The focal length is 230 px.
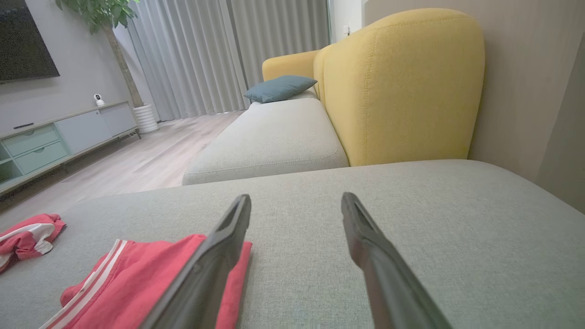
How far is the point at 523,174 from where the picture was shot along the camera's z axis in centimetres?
47.0

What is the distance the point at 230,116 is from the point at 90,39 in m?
1.89

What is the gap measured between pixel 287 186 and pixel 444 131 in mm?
439

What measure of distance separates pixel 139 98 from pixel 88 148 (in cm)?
126.0

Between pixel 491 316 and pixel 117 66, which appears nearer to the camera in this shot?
pixel 491 316

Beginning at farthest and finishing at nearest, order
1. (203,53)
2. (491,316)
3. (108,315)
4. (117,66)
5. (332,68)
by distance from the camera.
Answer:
(203,53), (117,66), (332,68), (108,315), (491,316)

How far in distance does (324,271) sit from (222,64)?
396.1 centimetres

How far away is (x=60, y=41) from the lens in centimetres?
225.5

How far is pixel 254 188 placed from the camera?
1.579 feet

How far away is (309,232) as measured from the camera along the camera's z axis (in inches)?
12.82

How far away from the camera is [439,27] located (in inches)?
18.96

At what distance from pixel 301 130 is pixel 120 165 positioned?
200.9 centimetres

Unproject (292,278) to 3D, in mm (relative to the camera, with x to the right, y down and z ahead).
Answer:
(-1, 114, 268)

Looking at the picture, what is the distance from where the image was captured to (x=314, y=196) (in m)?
0.41

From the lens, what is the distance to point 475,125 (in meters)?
0.58

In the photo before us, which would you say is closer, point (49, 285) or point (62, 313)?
point (62, 313)

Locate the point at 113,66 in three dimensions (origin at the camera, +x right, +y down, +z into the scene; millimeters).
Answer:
(-2433, -1572, 2947)

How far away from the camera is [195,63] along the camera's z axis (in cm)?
351.8

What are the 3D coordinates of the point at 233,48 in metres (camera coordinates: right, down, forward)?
(-0.903, -2.054, 3.403)

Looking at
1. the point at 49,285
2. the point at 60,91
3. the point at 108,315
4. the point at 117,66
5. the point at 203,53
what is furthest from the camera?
the point at 203,53

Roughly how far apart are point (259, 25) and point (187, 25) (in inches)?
42.74

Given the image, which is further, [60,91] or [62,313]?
[60,91]

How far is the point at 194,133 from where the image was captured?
2810 millimetres
